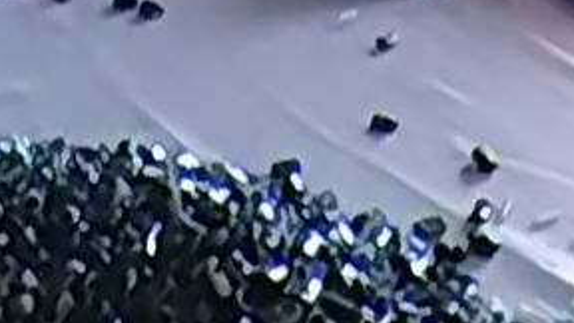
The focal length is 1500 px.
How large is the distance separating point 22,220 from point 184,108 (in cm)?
27.1

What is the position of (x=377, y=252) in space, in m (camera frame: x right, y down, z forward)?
(0.039, 0.039, 0.644)

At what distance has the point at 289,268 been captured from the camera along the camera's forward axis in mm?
567

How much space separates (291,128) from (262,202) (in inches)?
7.53

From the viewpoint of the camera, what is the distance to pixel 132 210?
1.909 feet

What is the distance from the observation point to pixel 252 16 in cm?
96.3

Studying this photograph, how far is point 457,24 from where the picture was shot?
0.97 metres

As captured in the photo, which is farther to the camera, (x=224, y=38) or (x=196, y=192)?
(x=224, y=38)

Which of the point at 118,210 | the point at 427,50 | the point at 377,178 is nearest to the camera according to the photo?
the point at 118,210

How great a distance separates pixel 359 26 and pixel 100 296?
17.93 inches

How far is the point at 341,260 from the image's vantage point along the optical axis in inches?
23.92

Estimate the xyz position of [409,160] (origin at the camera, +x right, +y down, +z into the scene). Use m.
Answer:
(0.064, -0.001, 0.790)

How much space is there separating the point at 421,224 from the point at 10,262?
237 millimetres

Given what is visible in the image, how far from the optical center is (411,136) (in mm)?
817

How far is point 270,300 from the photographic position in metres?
0.54

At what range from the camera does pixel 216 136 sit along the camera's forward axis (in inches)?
31.69

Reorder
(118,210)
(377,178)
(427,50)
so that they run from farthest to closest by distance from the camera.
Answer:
1. (427,50)
2. (377,178)
3. (118,210)

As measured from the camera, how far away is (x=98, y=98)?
0.84 metres

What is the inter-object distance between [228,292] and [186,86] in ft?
1.05

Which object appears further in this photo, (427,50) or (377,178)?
(427,50)

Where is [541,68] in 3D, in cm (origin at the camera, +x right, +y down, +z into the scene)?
(15.2, -5.5, 90.3)

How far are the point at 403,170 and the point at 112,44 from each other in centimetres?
22.5
